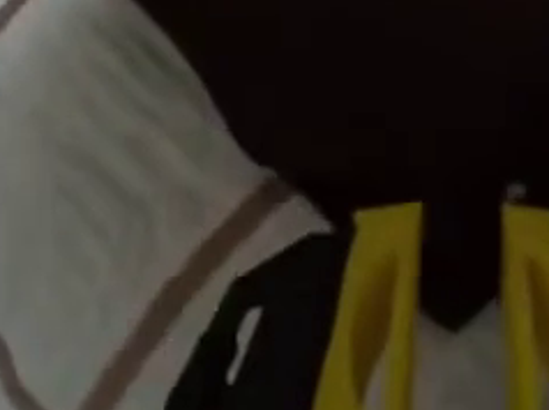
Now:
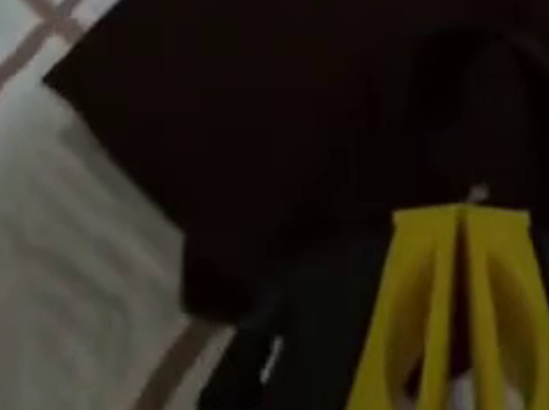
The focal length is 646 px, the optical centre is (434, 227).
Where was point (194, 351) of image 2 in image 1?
[221, 255]
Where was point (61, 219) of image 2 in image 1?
[90, 113]
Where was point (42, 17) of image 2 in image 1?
out of view
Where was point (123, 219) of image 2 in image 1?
[155, 118]
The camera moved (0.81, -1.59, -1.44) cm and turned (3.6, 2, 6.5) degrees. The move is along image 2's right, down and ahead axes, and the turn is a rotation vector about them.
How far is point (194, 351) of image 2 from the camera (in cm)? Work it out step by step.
Match in image 1: (221, 255)
Lens distortion: too large to triangulate
Estimated depth ≈ 30.9 cm
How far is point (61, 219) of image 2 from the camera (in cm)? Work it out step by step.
Match in image 1: (90, 113)
Lens distortion: too large to triangulate
Estimated depth ≈ 33.6 cm
